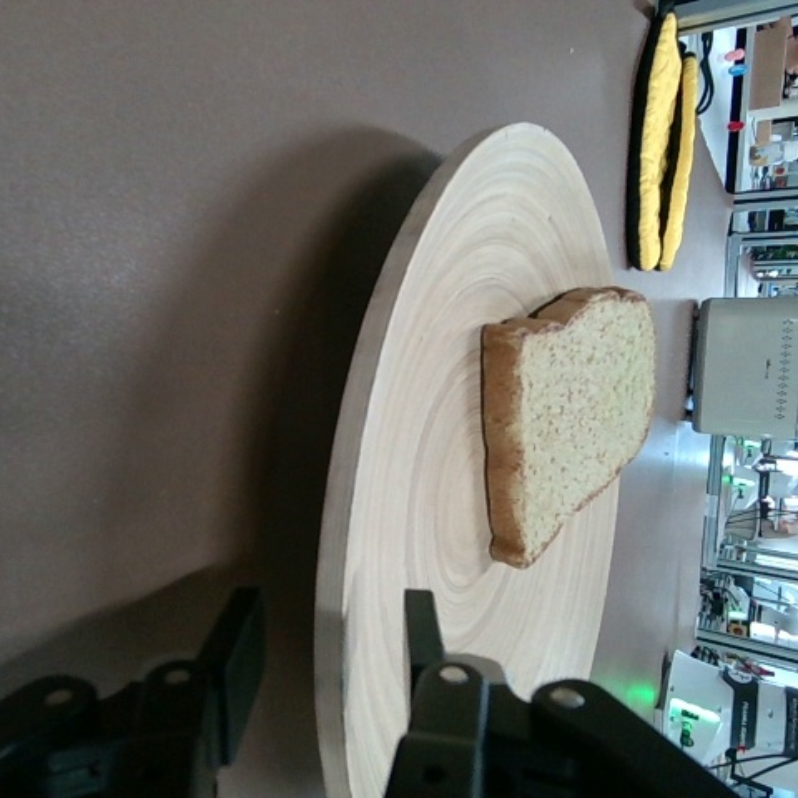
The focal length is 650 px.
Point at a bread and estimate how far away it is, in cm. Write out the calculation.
Pixel: (569, 373)
Edge pixels: (568, 293), (568, 521)
Apparent size = 521 - 293 = 228 px
Physical size ≈ 11.6 cm
Depth = focal length × physical size / apparent size = 650 × 11.6 / 228 = 33.1 cm
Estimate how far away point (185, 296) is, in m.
0.161
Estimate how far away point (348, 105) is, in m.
0.214
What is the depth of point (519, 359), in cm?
27.1
